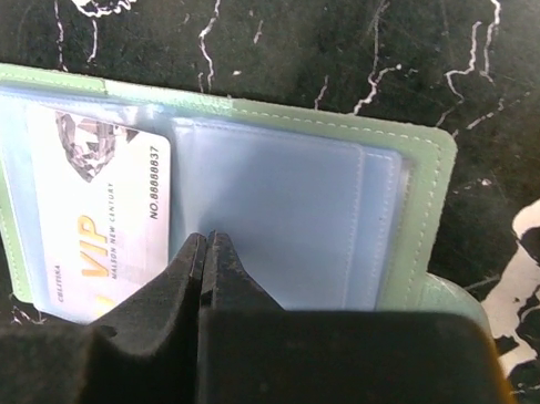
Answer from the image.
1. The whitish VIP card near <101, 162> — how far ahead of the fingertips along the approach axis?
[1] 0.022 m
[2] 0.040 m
[1]
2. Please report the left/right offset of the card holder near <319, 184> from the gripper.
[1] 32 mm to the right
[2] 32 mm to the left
[1]
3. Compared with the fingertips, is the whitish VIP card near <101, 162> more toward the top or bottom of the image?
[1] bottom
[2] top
[2]
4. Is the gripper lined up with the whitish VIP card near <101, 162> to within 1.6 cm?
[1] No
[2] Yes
[1]
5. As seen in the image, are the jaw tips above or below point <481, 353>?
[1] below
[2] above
[2]
